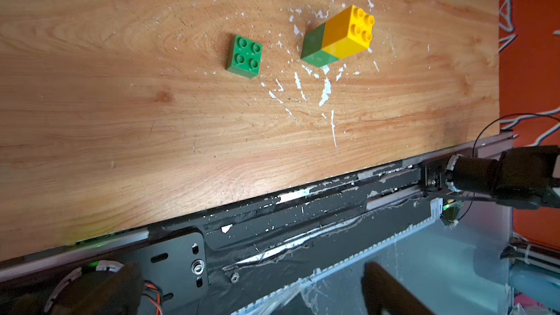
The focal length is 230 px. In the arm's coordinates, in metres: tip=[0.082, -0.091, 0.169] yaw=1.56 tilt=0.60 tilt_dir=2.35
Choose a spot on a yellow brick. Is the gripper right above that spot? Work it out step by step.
Yellow brick: at (348, 28)
Where the gripper would land: (186, 190)
Error right in the picture: about 0.147 m
Error up in the picture: about 0.152 m
Picture right, in the arm's axes = (cos(yaw), sin(yaw)) = (cos(1.56), sin(1.56)) = (0.011, 1.000)
Picture up, in the arm's axes = (-sin(yaw), cos(yaw)) = (-1.000, 0.011)
Move = error right * picture right + error up * picture up = 0.147 * (0.011, 1.000) + 0.152 * (-1.000, 0.011) = (-0.150, 0.149) m
Target = tip + move = (0.082, -0.091) + (-0.150, 0.149) = (-0.068, 0.058) m
Distance to move = sqrt((-0.150)^2 + 0.149^2) = 0.211 m
Lined up (within 0.02 m)? 0.211 >= 0.02, so no
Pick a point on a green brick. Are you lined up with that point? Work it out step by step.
Green brick: at (245, 51)
Where the gripper would land: (186, 190)
Error right in the picture: about 0.061 m
Error up in the picture: about 0.136 m
Picture right, in the arm's axes = (cos(yaw), sin(yaw)) = (cos(1.56), sin(1.56)) = (0.011, 1.000)
Picture up, in the arm's axes = (-sin(yaw), cos(yaw)) = (-1.000, 0.011)
Move = error right * picture right + error up * picture up = 0.061 * (0.011, 1.000) + 0.136 * (-1.000, 0.011) = (-0.135, 0.062) m
Target = tip + move = (0.082, -0.091) + (-0.135, 0.062) = (-0.053, -0.029) m
Distance to move = sqrt((-0.135)^2 + 0.062^2) = 0.149 m
Lined up (within 0.02 m)? 0.149 >= 0.02, so no
